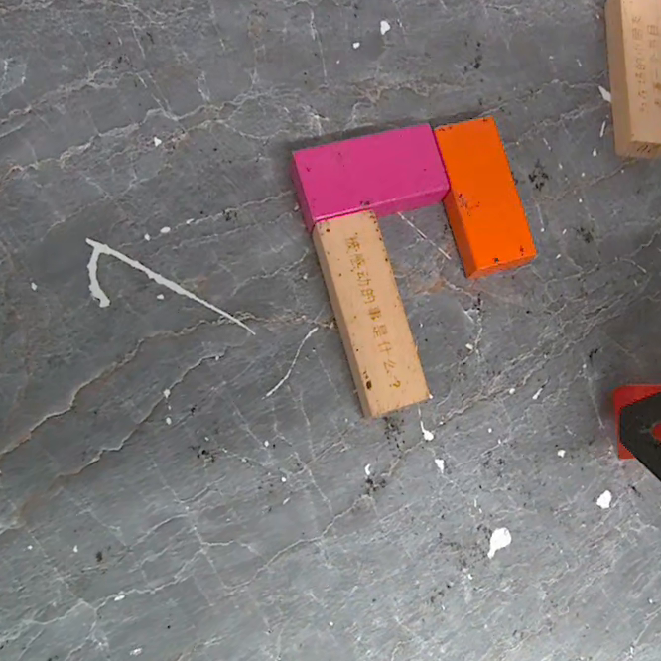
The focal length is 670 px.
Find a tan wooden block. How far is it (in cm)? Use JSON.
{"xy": [361, 280], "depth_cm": 26.2}
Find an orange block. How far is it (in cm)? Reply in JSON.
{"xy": [480, 205], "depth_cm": 28.0}
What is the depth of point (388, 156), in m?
0.272
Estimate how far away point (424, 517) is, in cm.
26.9
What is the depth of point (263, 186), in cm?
27.3
